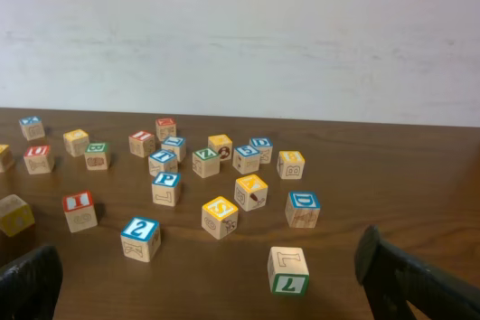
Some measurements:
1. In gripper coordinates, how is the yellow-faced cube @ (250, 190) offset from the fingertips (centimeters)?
Right by 5.2 centimeters; down by 10.3 centimeters; forward by 22.9 centimeters.
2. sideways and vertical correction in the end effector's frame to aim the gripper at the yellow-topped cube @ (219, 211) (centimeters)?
Right by 1.4 centimeters; down by 10.7 centimeters.
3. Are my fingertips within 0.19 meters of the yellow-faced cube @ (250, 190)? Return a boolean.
False
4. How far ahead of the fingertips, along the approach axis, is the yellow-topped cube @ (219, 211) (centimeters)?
19.1 centimeters.
